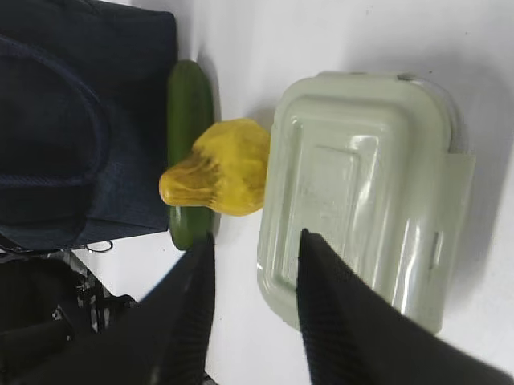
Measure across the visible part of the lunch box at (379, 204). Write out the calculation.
Physical size ≈ 10.5 cm
Opposite edges: (265, 191), (464, 215)
Size in the image = √((464 − 265)² + (215 − 191)²) = 200 px
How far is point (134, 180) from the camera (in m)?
0.391
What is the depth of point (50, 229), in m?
0.372
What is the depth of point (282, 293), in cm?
22.6
